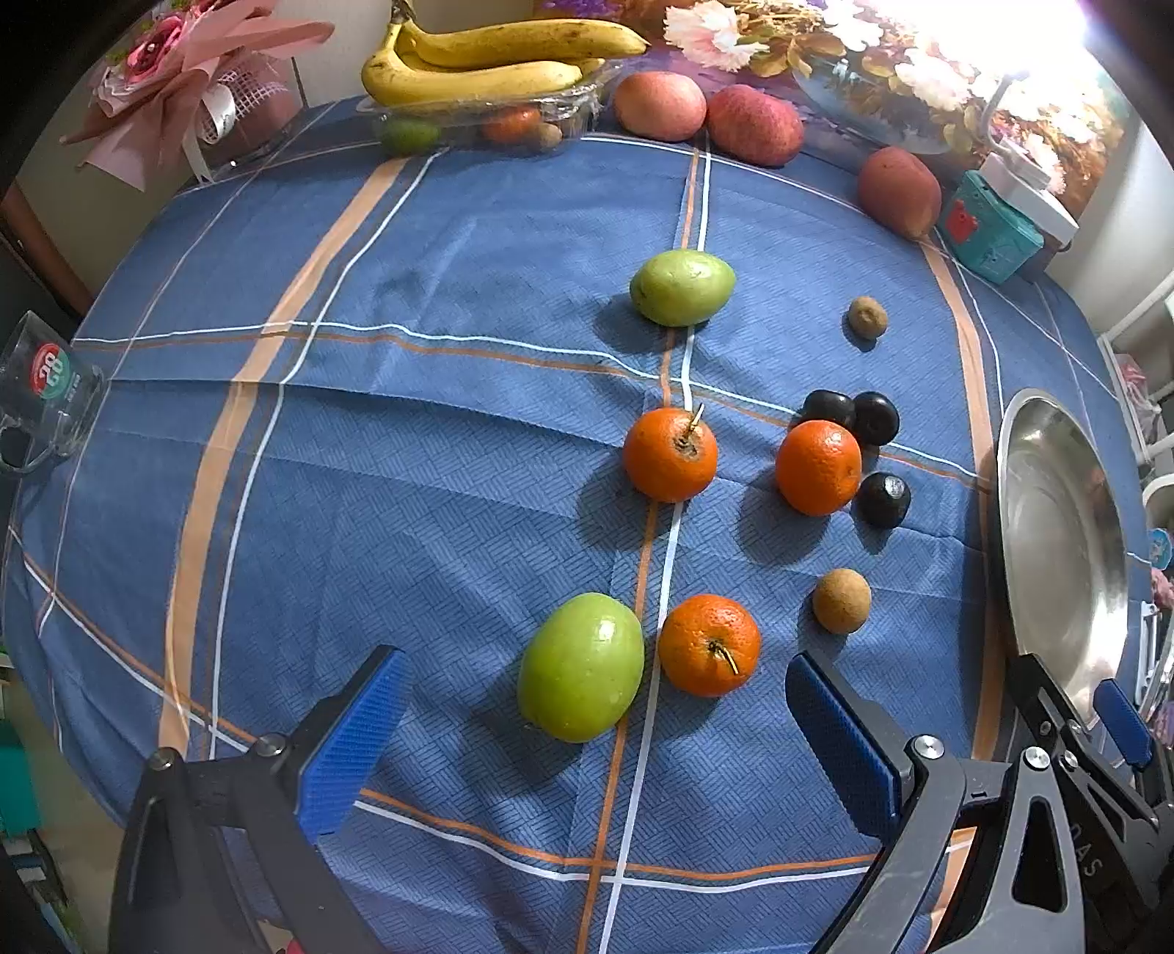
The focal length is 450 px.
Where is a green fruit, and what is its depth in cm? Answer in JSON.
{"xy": [580, 674], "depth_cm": 12.0}
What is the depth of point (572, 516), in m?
0.162
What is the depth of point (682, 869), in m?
0.128
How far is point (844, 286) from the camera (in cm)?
20.0
